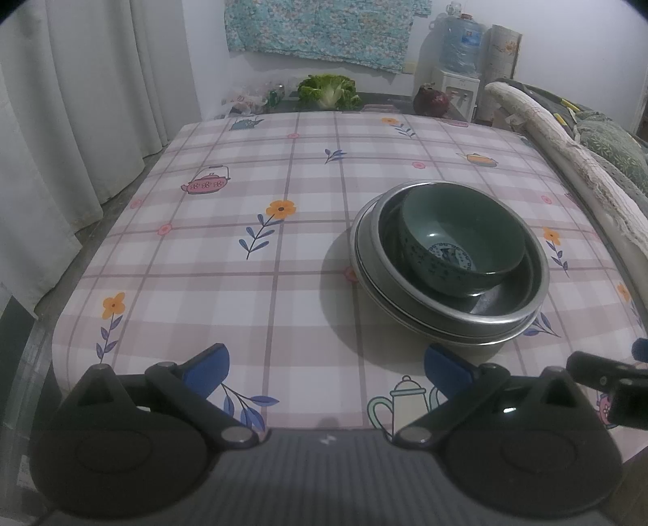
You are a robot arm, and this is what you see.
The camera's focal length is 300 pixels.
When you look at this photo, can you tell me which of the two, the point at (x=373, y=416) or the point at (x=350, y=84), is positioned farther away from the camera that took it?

point at (x=350, y=84)

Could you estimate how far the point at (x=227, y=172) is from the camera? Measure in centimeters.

41.5

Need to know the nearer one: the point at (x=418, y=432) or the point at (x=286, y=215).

point at (x=418, y=432)

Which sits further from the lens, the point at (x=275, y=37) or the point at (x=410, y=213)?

point at (x=275, y=37)

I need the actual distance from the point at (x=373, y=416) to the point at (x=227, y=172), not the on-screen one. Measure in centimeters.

37.9

